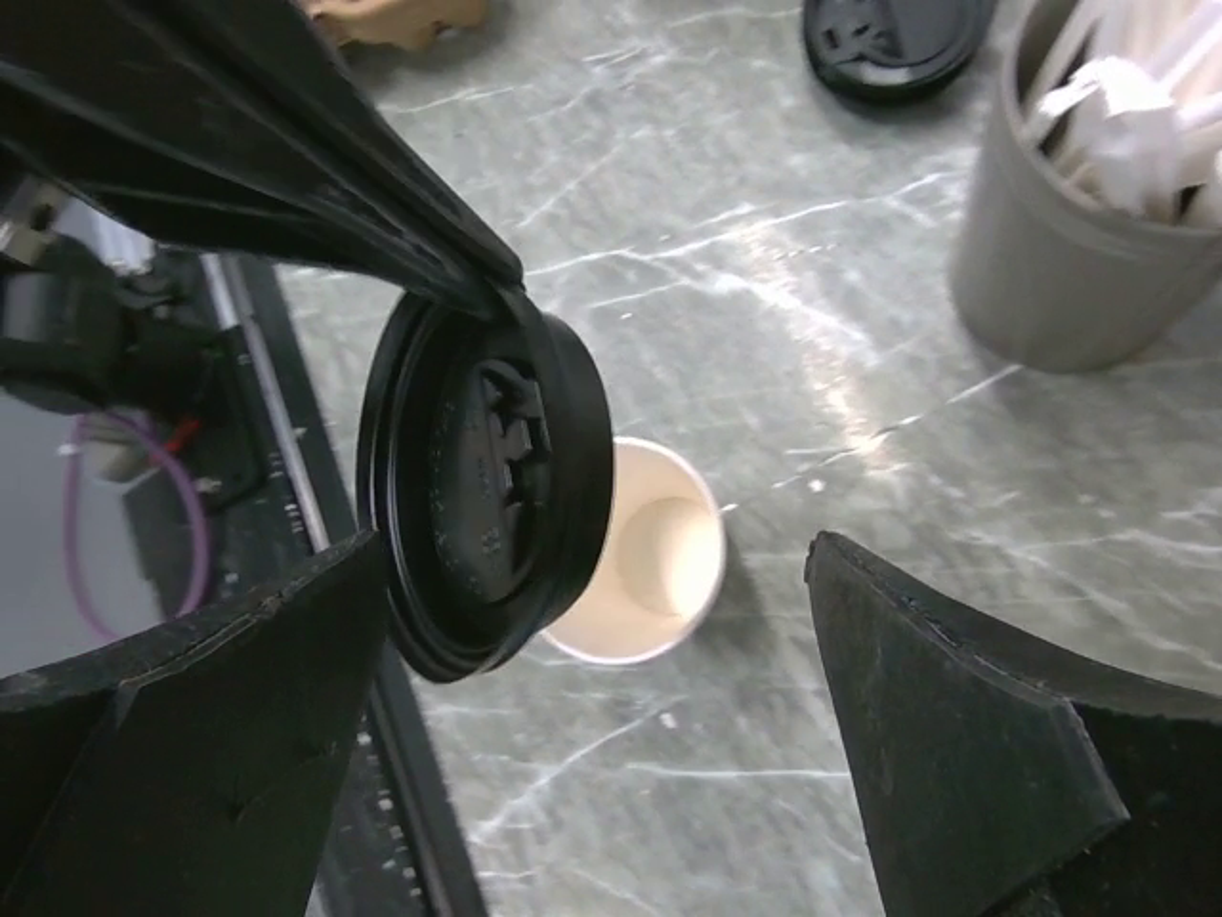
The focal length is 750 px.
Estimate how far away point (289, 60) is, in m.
0.120
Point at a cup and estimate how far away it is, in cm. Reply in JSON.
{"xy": [655, 583], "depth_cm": 40.0}
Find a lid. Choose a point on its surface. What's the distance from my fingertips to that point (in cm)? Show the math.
Where the fingertips would meet: at (599, 547), depth: about 14.9 cm
Lid: at (871, 48), depth: about 37.7 cm
Forward = object depth - fingertip depth = 37.7 - 14.9 = 22.8 cm
Right of the fingertips: about 13.0 cm
Down from the fingertips: about -22.4 cm
Straight-line distance = sqrt(forward^2 + right^2 + down^2) = sqrt(22.8^2 + 13.0^2 + (-22.4)^2) = 34.5 cm
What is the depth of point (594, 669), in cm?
40.3
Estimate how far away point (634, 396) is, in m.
0.421
